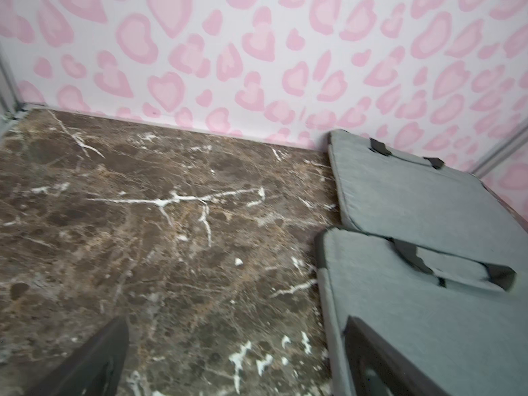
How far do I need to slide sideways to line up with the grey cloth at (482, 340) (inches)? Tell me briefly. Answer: Maybe 12.0 in to the right.
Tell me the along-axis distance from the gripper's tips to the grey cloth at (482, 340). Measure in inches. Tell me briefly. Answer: Close to 4.4 in.
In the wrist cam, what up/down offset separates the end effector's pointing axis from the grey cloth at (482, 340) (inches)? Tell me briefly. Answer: 7.1 in down.
